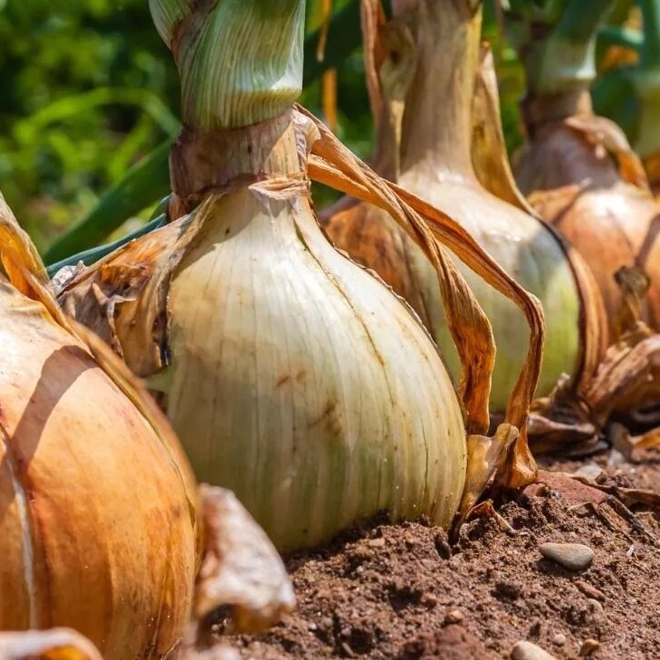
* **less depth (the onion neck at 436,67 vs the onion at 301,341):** The onion.
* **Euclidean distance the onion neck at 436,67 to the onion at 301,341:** 210 mm.
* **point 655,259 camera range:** 857 mm.
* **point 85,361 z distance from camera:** 557 mm.
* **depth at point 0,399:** 536 mm.
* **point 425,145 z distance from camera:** 771 mm.
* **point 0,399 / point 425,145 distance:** 283 mm.
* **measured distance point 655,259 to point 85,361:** 373 mm.
